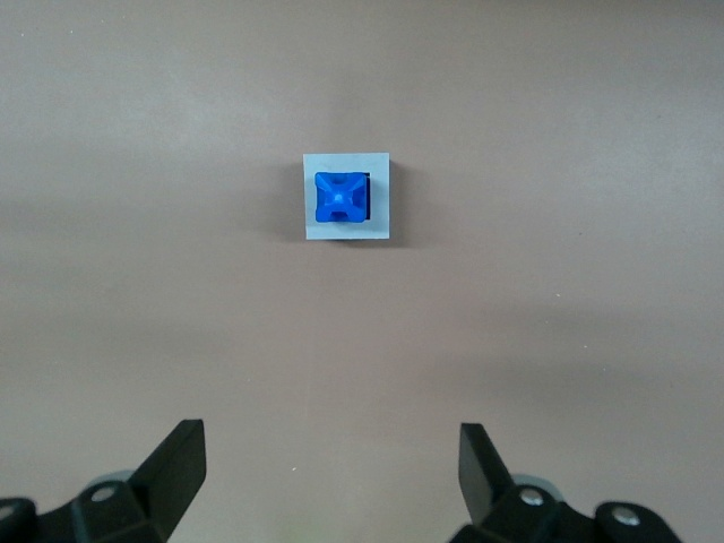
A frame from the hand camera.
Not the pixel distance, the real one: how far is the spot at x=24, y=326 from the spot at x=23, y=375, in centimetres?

Straight line: 7.1 centimetres.

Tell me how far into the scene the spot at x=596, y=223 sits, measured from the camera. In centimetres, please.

It's 53.6 centimetres away.

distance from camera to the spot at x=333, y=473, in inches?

It's about 23.8 inches away.

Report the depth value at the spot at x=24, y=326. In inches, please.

That's 23.0 inches.

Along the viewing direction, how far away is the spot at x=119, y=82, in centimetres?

The camera is 52.9 centimetres from the spot at x=119, y=82.

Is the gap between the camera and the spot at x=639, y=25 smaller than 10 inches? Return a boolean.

false

